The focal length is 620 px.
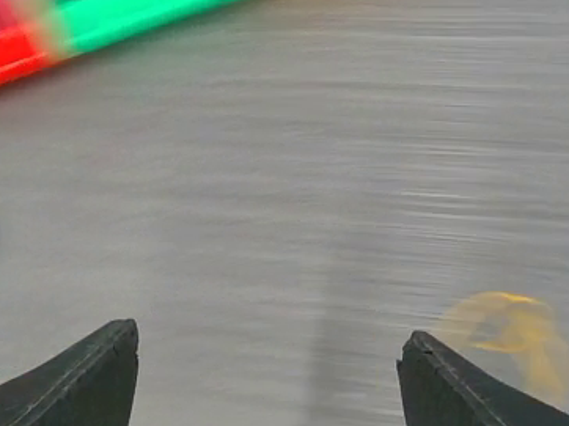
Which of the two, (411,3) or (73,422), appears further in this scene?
(411,3)

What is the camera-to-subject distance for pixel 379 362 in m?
0.32

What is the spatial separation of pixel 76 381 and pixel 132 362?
0.144 ft

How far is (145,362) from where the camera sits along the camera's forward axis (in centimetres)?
34.2

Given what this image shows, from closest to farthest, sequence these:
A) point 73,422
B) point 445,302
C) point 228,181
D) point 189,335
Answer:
point 73,422 → point 445,302 → point 189,335 → point 228,181

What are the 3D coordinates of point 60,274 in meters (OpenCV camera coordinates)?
(-0.136, 0.038, 0.371)

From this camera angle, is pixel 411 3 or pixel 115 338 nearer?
pixel 115 338

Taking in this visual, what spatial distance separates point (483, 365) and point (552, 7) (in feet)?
0.67

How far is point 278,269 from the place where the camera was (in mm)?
342

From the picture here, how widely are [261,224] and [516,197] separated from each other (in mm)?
138

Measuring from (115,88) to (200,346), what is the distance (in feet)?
0.59

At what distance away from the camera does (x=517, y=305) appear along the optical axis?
0.31m

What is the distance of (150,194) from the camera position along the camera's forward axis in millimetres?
374

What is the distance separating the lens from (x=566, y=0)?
0.35m

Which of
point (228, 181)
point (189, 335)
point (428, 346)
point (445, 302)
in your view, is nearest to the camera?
point (428, 346)

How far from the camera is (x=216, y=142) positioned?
0.38m

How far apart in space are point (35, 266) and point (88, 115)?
0.337ft

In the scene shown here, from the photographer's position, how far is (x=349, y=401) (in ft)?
1.02

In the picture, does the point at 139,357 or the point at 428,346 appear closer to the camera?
the point at 428,346

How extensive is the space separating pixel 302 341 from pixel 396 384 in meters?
0.05

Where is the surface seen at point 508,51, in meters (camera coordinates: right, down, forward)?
(0.125, -0.090, 0.353)

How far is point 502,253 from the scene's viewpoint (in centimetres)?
31.9

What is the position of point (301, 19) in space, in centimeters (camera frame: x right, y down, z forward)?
(1.0, -11.8, 38.9)
